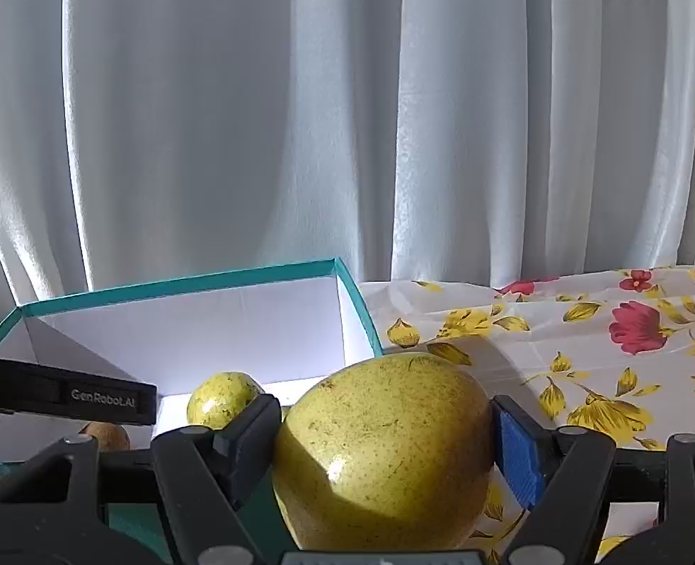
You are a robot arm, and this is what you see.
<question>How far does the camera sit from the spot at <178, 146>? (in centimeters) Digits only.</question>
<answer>50.0</answer>
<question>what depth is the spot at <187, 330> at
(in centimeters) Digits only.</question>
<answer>42.2</answer>
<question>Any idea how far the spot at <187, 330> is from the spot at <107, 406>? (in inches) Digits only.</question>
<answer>8.5</answer>
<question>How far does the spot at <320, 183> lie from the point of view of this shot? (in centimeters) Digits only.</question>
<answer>54.2</answer>
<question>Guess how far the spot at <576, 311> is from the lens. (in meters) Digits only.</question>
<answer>0.490</answer>
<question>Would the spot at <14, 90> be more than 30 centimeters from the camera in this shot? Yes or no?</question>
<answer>Yes</answer>
